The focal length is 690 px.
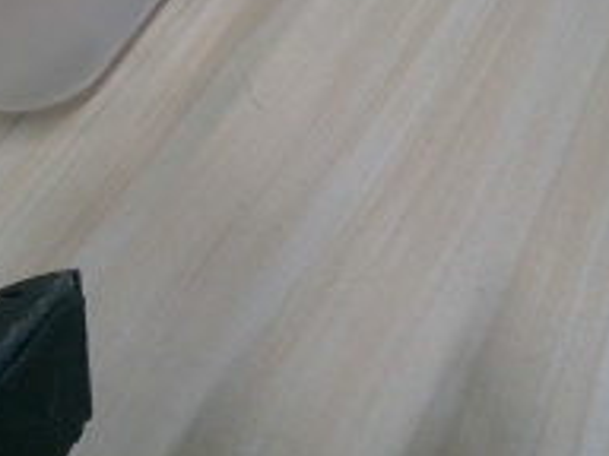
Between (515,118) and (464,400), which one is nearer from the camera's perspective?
(464,400)

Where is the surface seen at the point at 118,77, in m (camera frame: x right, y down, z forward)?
(-0.045, -0.036, 0.168)

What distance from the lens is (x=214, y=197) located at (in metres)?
0.152

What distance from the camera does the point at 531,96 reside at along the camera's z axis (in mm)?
172

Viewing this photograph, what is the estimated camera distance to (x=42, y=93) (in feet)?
0.494

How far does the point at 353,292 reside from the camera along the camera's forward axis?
0.467 feet

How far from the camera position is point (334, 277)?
14.4 centimetres

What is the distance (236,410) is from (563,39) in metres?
0.128

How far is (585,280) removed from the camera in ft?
0.481

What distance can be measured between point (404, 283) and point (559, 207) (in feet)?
0.137

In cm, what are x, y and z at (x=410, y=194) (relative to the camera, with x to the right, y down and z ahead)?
(2.4, -0.7, 15.5)

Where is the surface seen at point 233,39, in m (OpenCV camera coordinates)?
(-0.018, -0.047, 0.177)

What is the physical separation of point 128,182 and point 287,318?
48 millimetres

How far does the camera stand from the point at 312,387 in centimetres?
13.2

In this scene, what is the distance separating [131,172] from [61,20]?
35 millimetres

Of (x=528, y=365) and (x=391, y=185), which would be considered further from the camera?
(x=391, y=185)

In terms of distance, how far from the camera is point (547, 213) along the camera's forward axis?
6.09 inches

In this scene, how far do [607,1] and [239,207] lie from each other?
0.391ft

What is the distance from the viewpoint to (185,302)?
5.48 inches

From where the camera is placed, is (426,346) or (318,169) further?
(318,169)

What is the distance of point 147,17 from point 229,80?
30mm
